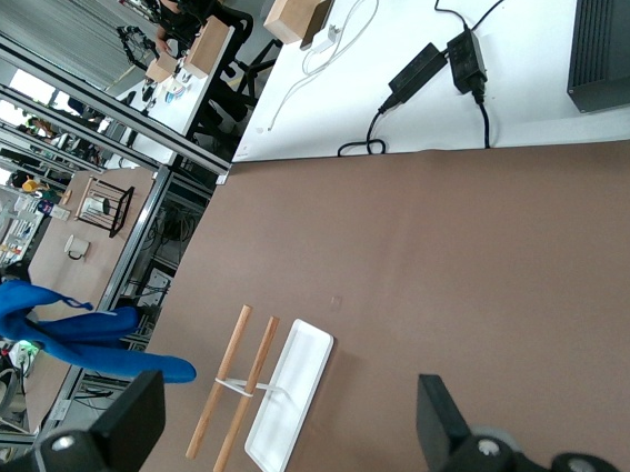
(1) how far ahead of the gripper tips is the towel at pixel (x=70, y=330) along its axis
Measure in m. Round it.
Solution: Still 0.31m.
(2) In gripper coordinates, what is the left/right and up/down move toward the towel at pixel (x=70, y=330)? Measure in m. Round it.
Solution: It's 0.27m left and 0.09m down.
